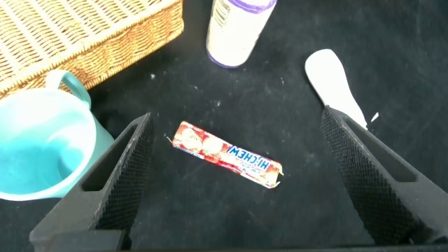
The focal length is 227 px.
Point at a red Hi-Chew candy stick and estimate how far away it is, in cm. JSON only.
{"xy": [227, 154], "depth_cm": 25.2}
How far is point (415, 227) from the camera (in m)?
0.065
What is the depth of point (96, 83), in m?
0.271
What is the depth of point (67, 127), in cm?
22.8
